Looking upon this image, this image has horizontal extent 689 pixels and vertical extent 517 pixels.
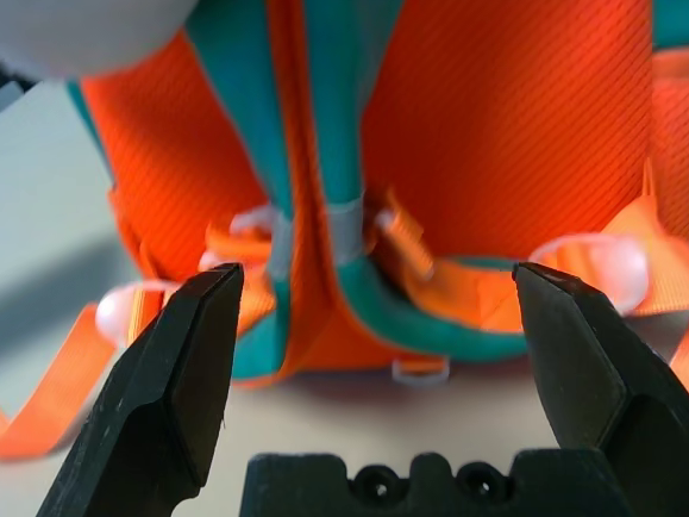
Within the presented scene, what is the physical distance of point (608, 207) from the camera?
176 mm

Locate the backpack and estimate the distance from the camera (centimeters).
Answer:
[502, 122], 16.6 centimeters

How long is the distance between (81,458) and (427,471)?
0.157 feet

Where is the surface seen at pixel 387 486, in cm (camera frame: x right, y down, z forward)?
(0.6, 3.0, 6.3)

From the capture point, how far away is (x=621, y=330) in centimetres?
8.8

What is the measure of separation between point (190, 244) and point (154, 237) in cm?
1.7

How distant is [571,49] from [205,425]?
0.522ft

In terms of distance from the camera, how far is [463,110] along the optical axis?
16.6cm

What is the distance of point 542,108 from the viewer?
16.3 centimetres

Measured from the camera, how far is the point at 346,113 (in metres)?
0.126

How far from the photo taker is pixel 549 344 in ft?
0.346

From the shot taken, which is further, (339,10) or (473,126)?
(473,126)

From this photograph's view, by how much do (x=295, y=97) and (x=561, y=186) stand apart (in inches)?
4.19

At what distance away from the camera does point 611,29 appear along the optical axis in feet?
0.504

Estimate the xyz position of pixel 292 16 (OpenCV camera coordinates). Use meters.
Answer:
(-0.013, -0.060, 0.114)

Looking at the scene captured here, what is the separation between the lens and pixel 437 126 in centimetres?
17.0

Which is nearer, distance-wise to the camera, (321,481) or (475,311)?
(321,481)

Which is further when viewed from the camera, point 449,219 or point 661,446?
point 449,219
